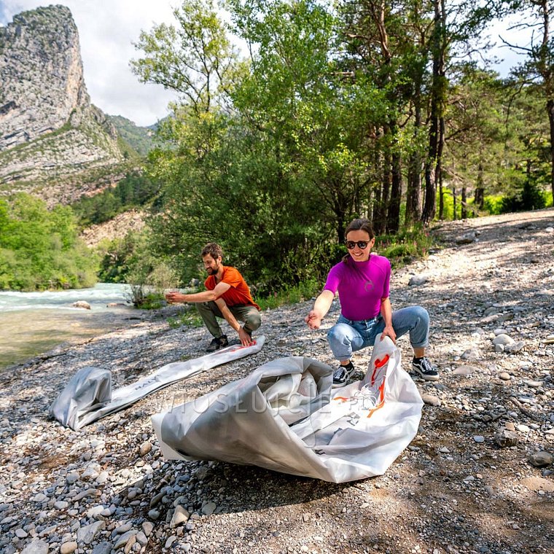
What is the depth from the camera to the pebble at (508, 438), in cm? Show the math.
Edges: (494, 438), (518, 438)
Actual size across the line of sight ≈ 15.9 cm
Apparent size = 518 − 494 = 24 px
Focal length ≈ 370 px
Distance from the camera = focal length × actual size / apparent size = 370 × 15.9 / 24 = 245.1 cm
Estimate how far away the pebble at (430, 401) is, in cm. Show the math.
Edges: (422, 398), (441, 402)
Actual size across the line of sight ≈ 16.0 cm
Apparent size = √((441 − 422)² + (402 − 398)²) = 19 px
Distance from the camera = focal length × actual size / apparent size = 370 × 16.0 / 19 = 311.6 cm
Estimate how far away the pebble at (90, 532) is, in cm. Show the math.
Edges: (77, 537), (104, 526)
Actual size across the line of sight ≈ 17.9 cm
Apparent size = √((104 − 77)² + (537 − 526)²) = 29 px
Distance from the camera = focal length × actual size / apparent size = 370 × 17.9 / 29 = 228.4 cm
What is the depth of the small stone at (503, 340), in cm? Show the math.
Edges: (492, 340), (514, 340)
Actual size across the line of sight ≈ 23.9 cm
Apparent size = 514 − 492 = 22 px
Distance from the camera = focal length × actual size / apparent size = 370 × 23.9 / 22 = 402.0 cm
